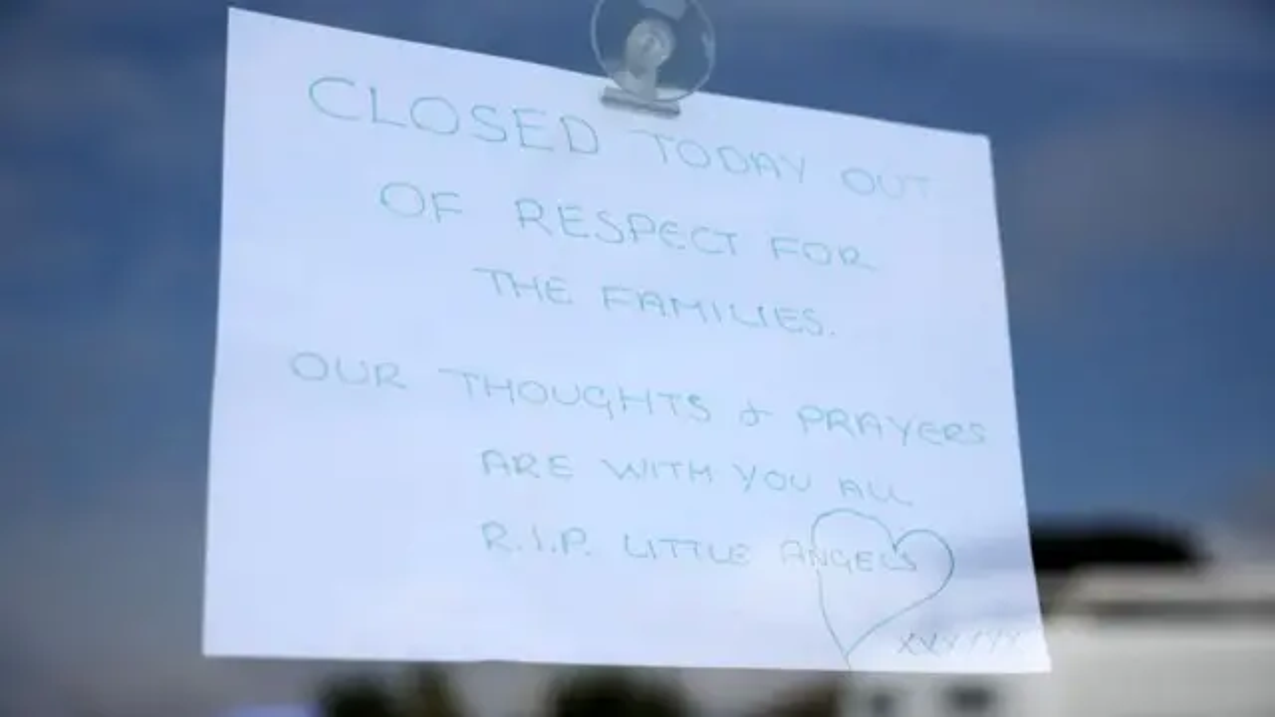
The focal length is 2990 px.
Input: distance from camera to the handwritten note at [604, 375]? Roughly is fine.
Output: Maybe 108 centimetres.
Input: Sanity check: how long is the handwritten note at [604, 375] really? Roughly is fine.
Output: 29 centimetres, roughly.
